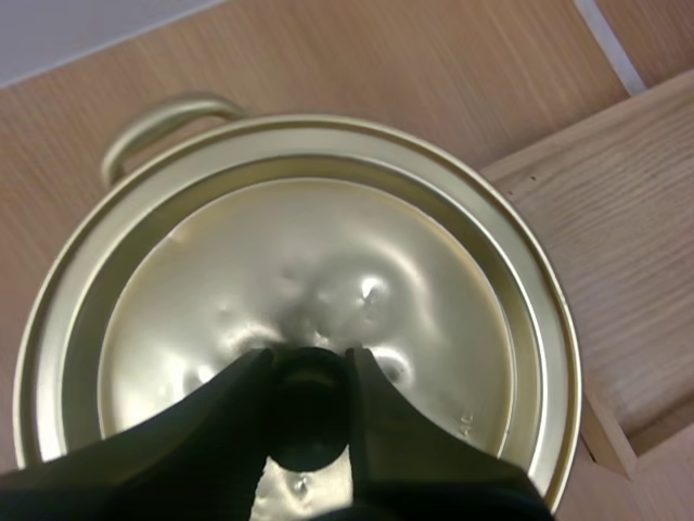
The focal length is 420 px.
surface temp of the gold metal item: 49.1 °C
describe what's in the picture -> A dented, gold-coloured metal pot seen from above on a wood-look surface, with a wooden item to its right and dark gripper fingers at the bottom of the frame.
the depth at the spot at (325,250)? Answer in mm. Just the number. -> 146
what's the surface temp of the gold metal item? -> Its surface temperature is 49.1 °C.
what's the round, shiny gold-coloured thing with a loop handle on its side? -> It looks like a metal cooking pot.
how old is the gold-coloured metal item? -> I can't tell its age from the photo.
